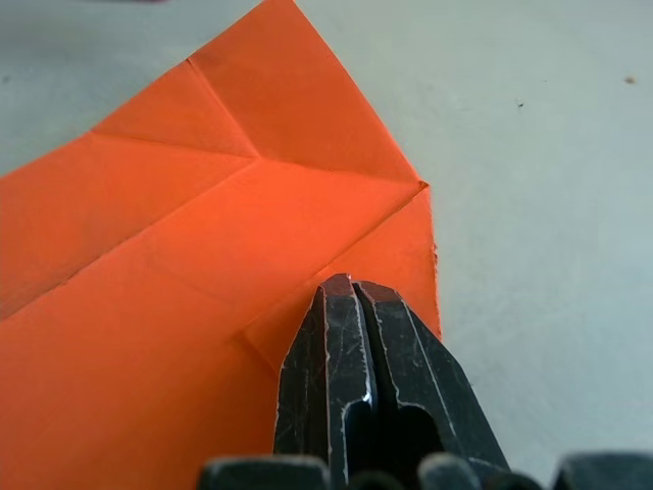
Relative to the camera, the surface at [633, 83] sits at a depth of 0.155m.
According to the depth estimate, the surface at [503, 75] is 0.154m from the camera.
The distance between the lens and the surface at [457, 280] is 0.111m.
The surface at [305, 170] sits 0.124m from the camera.
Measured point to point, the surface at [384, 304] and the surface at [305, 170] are 0.061m apart.
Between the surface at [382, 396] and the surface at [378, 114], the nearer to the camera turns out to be the surface at [382, 396].
